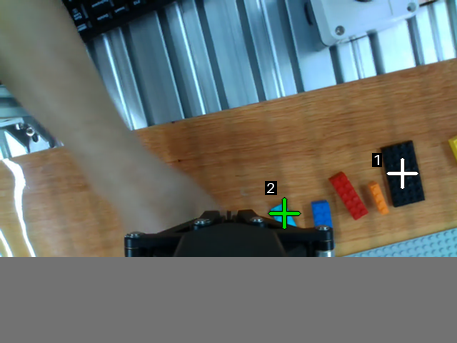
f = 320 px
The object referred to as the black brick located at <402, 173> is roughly 63 mm long.
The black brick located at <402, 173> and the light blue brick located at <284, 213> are 126 mm apart.
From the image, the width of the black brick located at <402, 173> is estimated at 33 mm.
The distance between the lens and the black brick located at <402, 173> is 328 mm.
